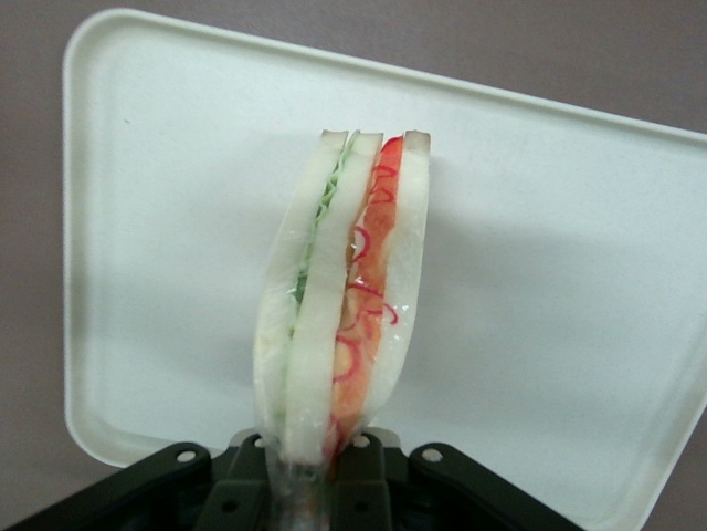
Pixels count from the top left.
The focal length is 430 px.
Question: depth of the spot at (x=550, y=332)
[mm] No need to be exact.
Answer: 254 mm

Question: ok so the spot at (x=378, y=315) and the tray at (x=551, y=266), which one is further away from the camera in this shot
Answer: The tray at (x=551, y=266)

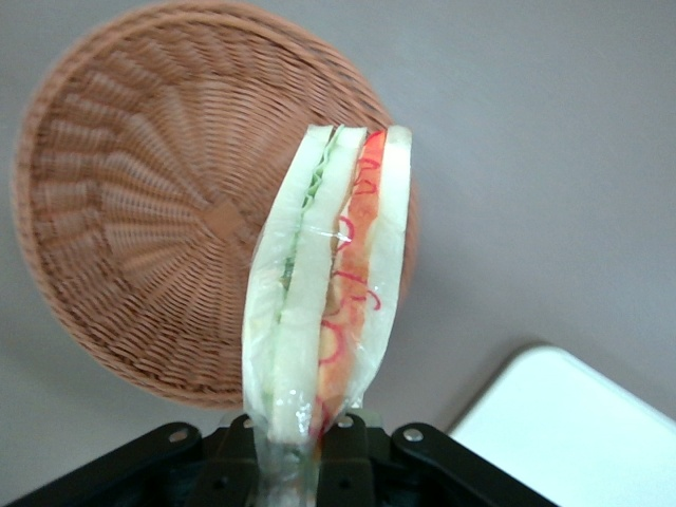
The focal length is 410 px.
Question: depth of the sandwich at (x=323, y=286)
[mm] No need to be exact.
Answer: 133 mm

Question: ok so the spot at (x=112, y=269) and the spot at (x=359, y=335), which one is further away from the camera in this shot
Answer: The spot at (x=112, y=269)

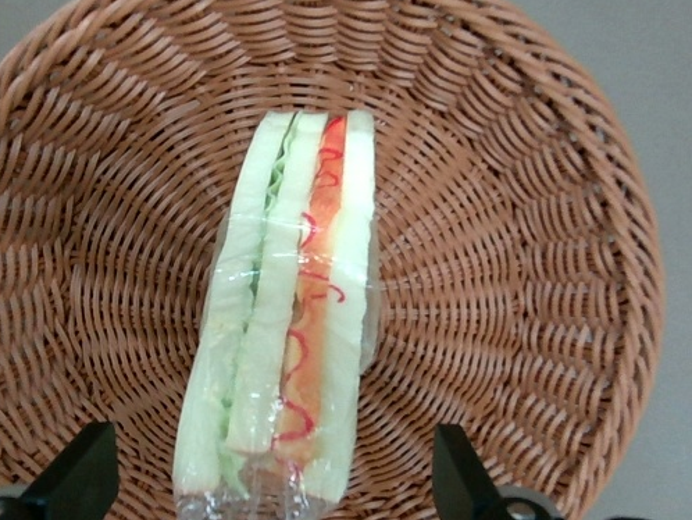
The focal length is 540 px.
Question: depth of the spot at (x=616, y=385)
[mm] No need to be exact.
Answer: 221 mm

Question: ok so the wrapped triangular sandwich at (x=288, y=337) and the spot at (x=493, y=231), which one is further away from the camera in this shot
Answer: The spot at (x=493, y=231)

